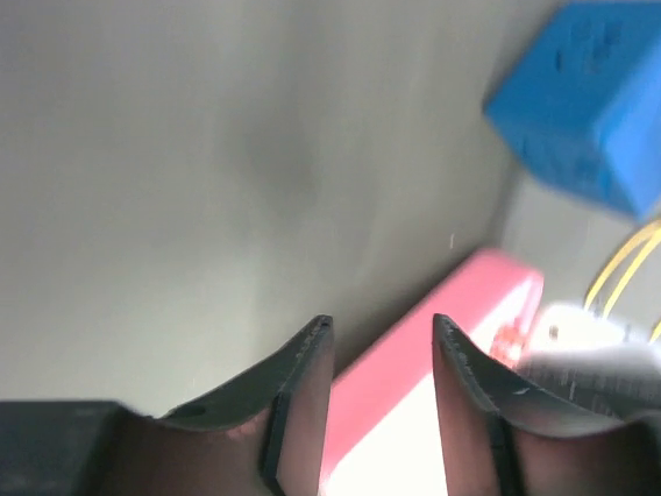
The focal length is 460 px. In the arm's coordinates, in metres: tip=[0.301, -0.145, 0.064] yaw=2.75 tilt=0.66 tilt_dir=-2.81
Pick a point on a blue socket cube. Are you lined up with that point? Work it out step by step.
Blue socket cube: at (619, 91)
Where the gripper would land if it went straight down: (321, 268)
Offset right in the image ~ 0.085 m
Offset up in the image ~ 0.069 m
Image right, in the arm's axes = (cos(yaw), sin(yaw)) = (cos(2.75), sin(2.75)) = (-0.924, 0.382)
Image up, in the arm's axes = (-sin(yaw), cos(yaw)) = (-0.382, -0.924)
Move = offset right * image right + offset up * image up = 0.085 * (-0.924, 0.382) + 0.069 * (-0.382, -0.924) = (-0.105, -0.031) m
New position = tip + move = (0.301, -0.145) + (-0.105, -0.031) = (0.196, -0.176) m
Distance to move = sqrt((-0.105)**2 + (-0.031)**2) = 0.109 m
Lined up (within 0.02 m)? 0.109 >= 0.02, so no
